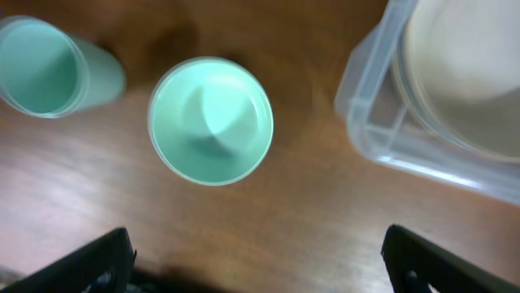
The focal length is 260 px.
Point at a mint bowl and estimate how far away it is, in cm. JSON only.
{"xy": [212, 122], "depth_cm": 29.4}
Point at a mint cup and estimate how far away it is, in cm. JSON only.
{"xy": [49, 66], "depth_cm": 25.8}
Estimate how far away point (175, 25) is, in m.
0.277
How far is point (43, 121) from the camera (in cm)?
30.4
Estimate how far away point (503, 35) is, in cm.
23.9
